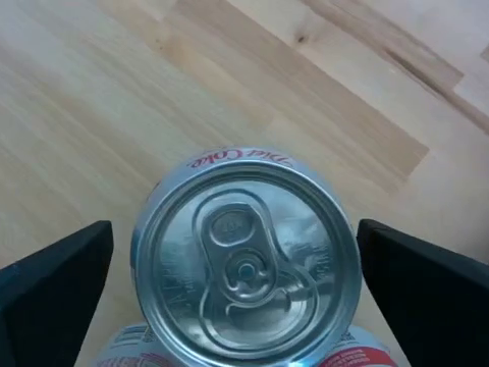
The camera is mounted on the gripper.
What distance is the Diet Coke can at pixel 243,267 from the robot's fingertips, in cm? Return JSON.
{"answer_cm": 2}
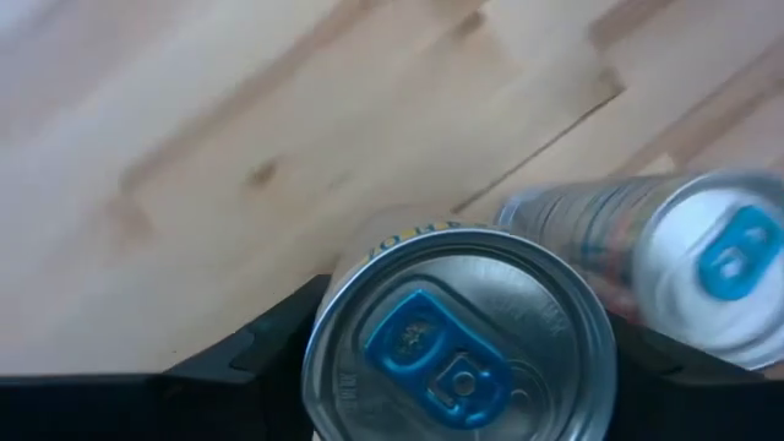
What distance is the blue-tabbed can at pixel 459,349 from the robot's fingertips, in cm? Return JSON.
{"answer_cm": 5}
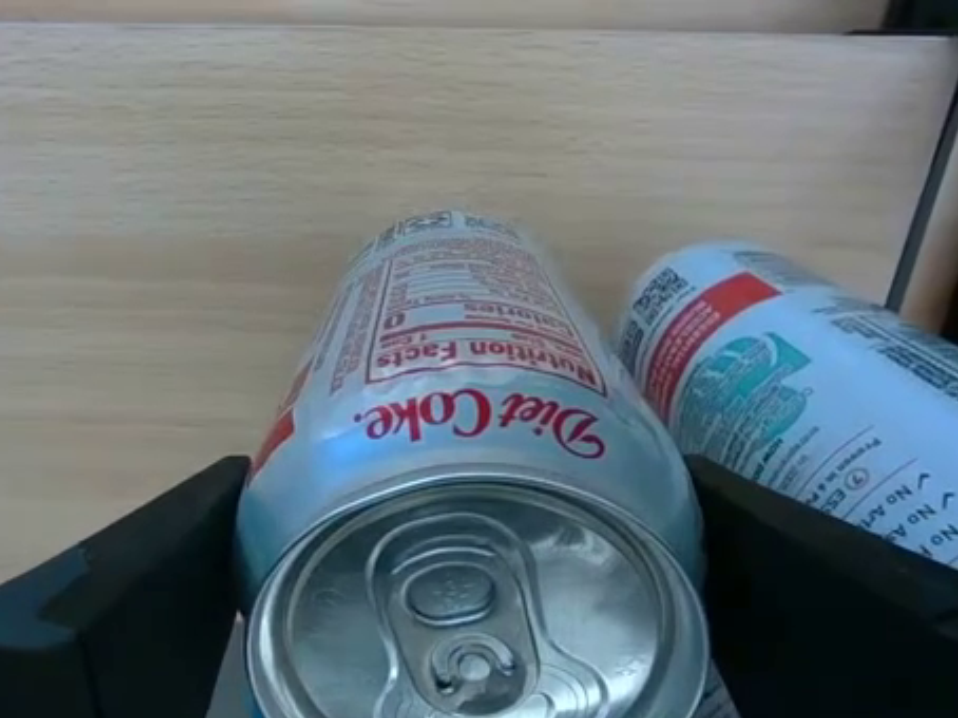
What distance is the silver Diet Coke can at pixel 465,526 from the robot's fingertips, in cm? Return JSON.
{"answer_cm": 3}
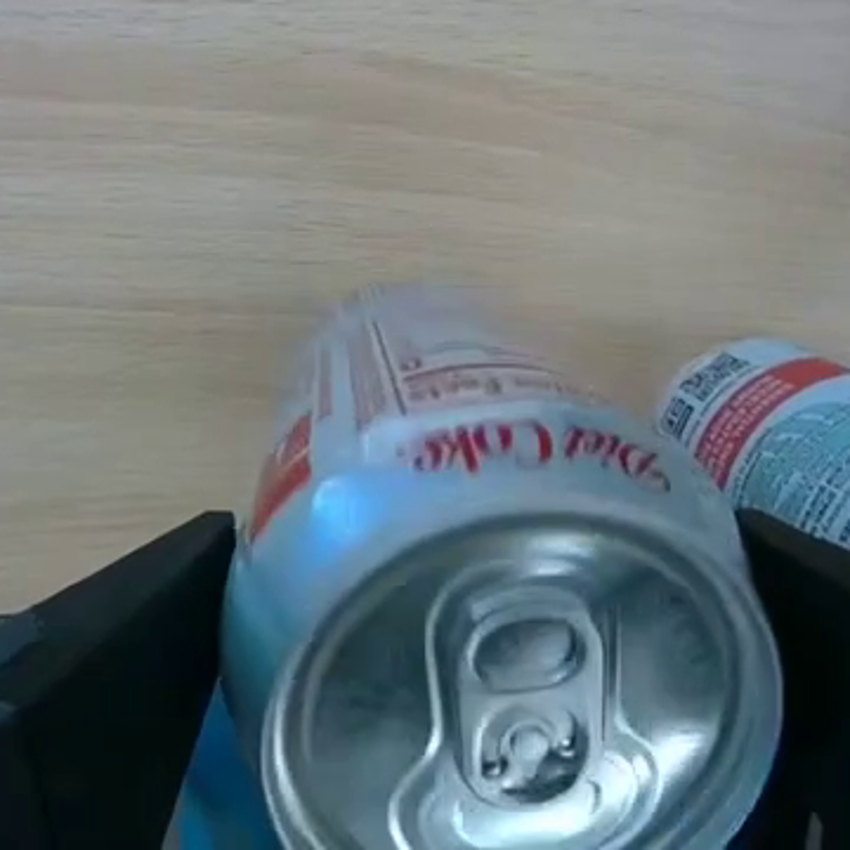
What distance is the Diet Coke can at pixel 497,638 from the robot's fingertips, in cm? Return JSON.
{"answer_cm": 3}
